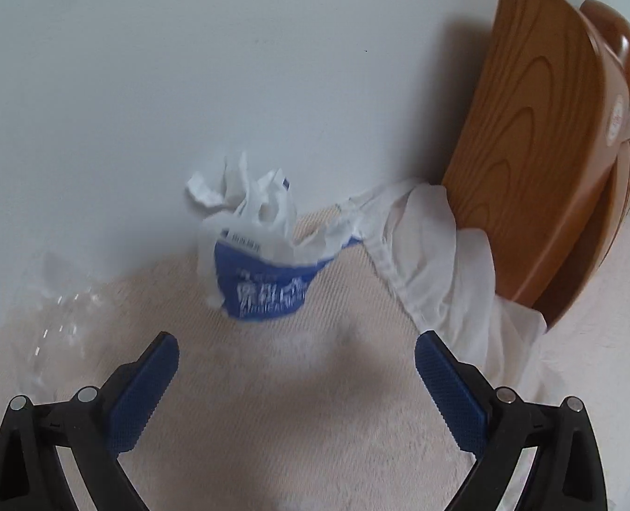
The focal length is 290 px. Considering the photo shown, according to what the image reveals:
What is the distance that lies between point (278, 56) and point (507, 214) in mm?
165

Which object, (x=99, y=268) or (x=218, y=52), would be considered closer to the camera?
(x=218, y=52)

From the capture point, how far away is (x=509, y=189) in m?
0.145

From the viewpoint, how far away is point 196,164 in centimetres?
15.8

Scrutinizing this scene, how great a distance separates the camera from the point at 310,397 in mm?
129

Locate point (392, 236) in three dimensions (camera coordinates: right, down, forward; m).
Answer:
(0.050, -0.012, 0.180)

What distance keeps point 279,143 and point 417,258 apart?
0.113m

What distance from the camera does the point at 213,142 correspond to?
15.2 centimetres

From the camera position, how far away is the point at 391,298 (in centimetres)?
16.0

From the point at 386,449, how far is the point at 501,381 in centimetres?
7.4

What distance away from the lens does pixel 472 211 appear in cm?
18.0

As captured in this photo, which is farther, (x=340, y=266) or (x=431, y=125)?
(x=431, y=125)

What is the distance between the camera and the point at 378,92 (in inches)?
6.65

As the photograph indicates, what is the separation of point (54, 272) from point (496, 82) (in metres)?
0.326

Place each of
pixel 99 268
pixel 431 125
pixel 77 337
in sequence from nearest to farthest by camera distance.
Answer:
pixel 77 337 → pixel 99 268 → pixel 431 125

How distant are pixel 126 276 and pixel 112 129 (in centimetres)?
9.4

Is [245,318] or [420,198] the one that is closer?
[245,318]

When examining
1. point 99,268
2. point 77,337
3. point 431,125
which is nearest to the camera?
point 77,337

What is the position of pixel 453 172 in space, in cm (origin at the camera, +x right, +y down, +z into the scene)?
(10.2, -6.0, 18.7)

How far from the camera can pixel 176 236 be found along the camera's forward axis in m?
0.177

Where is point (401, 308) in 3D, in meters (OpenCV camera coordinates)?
(0.050, 0.030, 0.157)

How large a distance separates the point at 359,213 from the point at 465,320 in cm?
9.8

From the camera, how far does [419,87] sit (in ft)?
0.570
